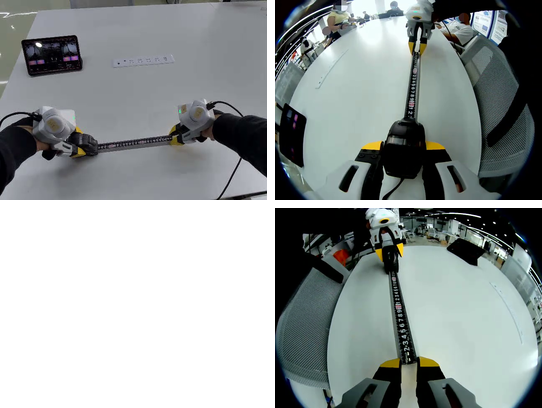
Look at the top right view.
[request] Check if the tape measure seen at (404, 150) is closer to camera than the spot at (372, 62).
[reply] yes
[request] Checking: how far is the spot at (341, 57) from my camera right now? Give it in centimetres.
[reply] Roughly 34 centimetres.
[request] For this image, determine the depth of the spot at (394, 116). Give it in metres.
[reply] The camera is 0.19 metres from the spot at (394, 116).
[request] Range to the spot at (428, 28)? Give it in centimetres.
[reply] About 21 centimetres from the camera.
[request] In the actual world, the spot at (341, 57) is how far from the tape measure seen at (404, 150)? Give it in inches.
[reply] About 21 inches apart.
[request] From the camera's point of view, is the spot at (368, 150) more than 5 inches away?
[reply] no
